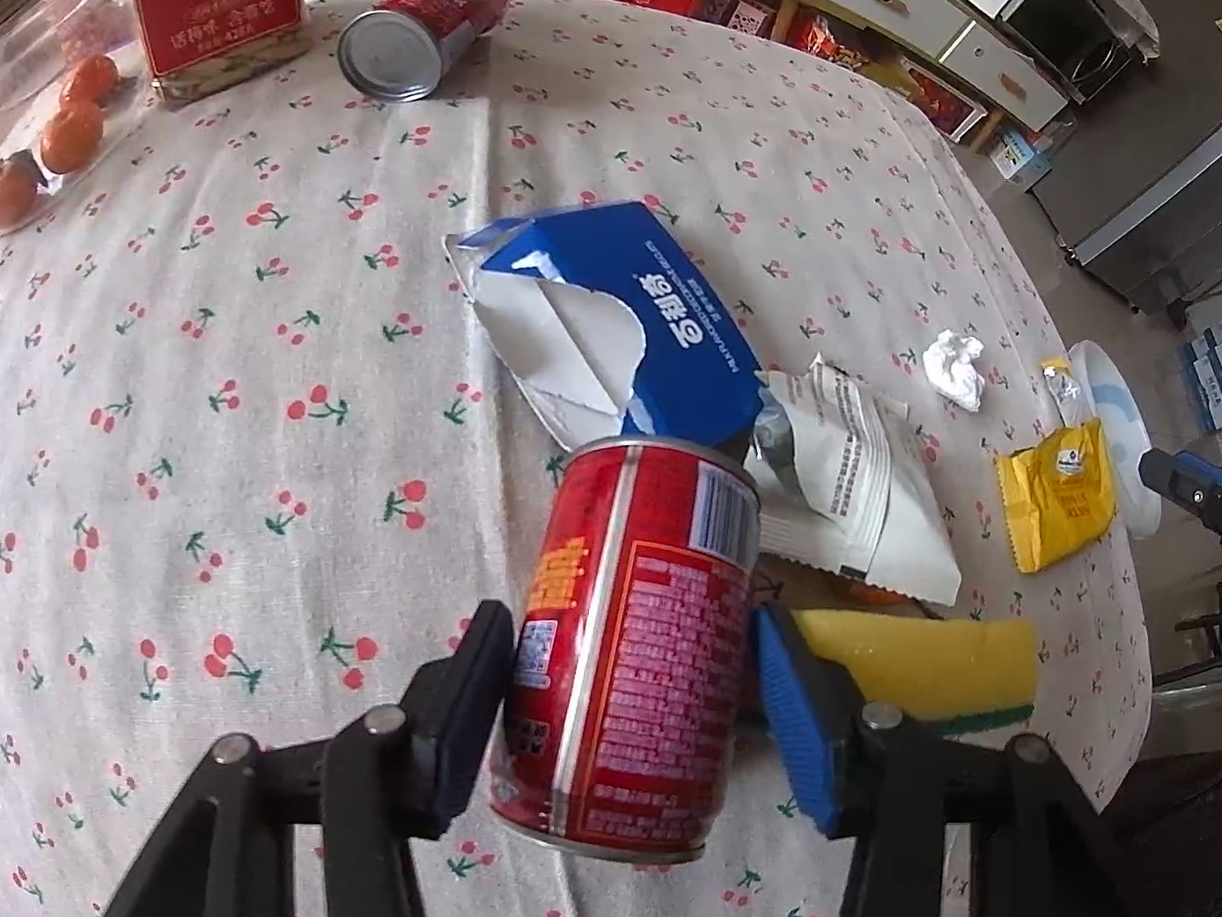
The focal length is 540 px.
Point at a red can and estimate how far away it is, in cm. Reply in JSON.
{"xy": [610, 761], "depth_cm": 8.3}
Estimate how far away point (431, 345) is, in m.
0.152
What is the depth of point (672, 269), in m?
0.170
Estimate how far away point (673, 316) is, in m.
0.163
